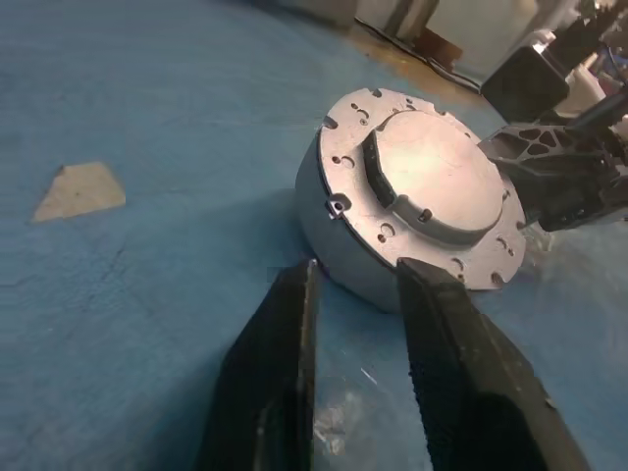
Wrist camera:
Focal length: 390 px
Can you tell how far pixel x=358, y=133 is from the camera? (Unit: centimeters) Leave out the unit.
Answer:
14.8
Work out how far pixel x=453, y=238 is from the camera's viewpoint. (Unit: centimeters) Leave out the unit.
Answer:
13.0
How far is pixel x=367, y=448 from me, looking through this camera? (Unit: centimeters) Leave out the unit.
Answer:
10.2
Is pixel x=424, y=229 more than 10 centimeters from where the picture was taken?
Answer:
Yes.
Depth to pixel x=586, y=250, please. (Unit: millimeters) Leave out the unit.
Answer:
327
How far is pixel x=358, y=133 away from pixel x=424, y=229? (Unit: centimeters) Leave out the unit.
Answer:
4.6
